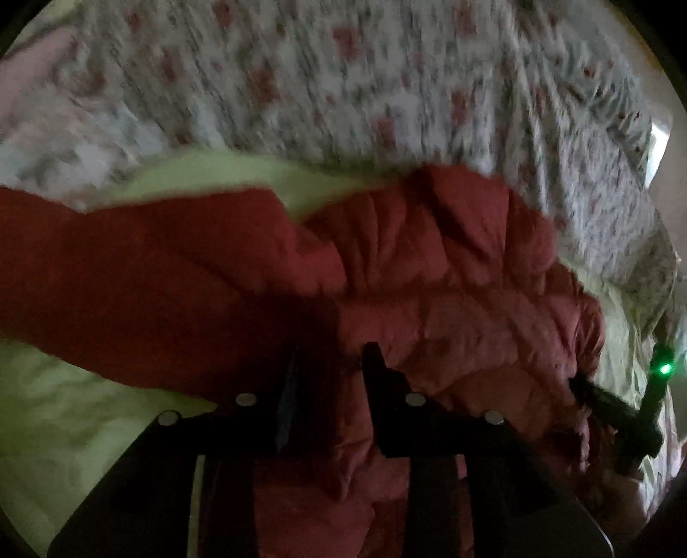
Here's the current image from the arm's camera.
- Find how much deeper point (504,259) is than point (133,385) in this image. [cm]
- about 11.4cm
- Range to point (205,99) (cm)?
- about 23.8cm
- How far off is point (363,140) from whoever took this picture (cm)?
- about 27.9cm
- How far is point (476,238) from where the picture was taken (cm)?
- about 24.1cm
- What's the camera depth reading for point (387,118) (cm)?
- about 25.6cm
